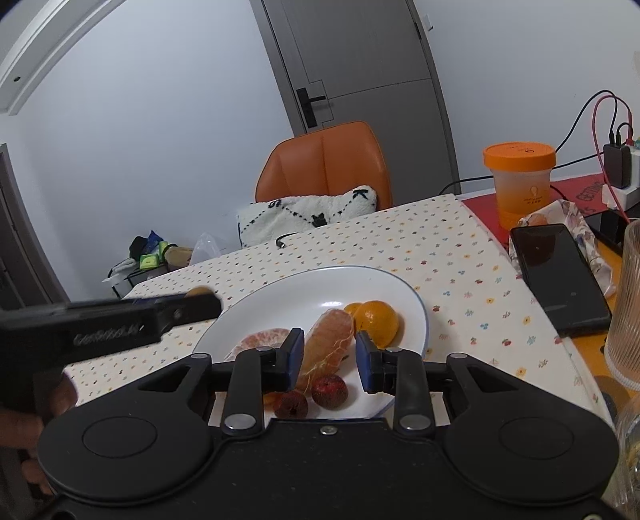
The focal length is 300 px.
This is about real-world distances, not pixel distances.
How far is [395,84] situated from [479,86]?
0.561 metres

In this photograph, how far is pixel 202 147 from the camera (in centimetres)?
160.2

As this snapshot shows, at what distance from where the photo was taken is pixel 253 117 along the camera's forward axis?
153.3cm

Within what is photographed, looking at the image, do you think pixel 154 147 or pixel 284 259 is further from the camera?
pixel 154 147

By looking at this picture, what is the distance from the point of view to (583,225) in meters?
0.240

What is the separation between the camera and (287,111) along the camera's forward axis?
1.508 meters

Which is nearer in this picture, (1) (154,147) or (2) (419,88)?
(2) (419,88)

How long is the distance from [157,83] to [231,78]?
20.31 inches

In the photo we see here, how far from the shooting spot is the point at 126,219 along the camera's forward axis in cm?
179.8

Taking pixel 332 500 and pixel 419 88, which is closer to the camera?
pixel 332 500

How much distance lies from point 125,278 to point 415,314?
233.6 centimetres

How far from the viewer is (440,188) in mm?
1702

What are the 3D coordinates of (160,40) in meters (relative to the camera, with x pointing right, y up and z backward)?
(-1.057, 1.407, -1.241)

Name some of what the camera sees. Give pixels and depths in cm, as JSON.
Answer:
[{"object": "orange-lidded cup", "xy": [519, 180], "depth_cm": 29.6}, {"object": "black phone", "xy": [560, 275], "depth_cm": 21.9}, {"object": "plate", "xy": [416, 315], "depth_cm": 22.0}, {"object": "peeled citrus segment", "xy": [329, 348], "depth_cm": 21.8}]

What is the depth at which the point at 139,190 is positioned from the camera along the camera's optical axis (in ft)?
5.597

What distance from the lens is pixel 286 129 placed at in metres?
1.569

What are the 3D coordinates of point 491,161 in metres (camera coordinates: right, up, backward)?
(0.202, 0.129, -0.315)

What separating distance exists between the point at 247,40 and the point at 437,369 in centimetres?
185.9
